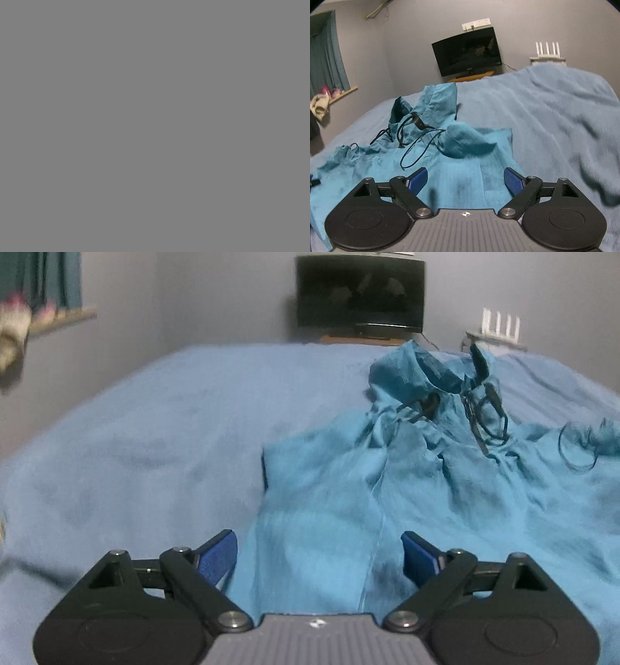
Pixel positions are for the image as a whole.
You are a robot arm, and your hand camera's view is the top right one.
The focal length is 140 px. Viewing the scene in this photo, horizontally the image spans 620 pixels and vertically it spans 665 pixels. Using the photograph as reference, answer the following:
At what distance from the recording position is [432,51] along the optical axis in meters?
1.832

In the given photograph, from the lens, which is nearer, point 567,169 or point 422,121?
point 567,169

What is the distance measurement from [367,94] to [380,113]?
1.668 meters

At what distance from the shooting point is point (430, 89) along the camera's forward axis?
15.71 inches

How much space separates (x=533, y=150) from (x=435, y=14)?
7.242 ft

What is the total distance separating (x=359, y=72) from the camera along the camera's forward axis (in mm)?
1764

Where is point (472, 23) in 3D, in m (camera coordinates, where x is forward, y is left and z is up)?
(1.443, -0.099, 1.412)

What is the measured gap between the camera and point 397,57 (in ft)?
6.751

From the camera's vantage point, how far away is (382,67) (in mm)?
2171

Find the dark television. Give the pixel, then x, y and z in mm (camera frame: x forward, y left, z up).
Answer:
(468, 53), at (1510, -47, 945)

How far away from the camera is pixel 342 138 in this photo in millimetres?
633

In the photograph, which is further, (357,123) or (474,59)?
(474,59)

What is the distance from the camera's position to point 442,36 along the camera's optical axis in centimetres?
166.1

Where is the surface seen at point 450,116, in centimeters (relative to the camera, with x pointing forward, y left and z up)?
(40.5, 3.9, 5.0)

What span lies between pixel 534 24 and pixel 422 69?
1.747 metres

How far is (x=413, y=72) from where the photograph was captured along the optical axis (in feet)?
6.950

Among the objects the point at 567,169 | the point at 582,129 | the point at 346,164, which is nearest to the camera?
the point at 567,169

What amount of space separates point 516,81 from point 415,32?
203.1 cm
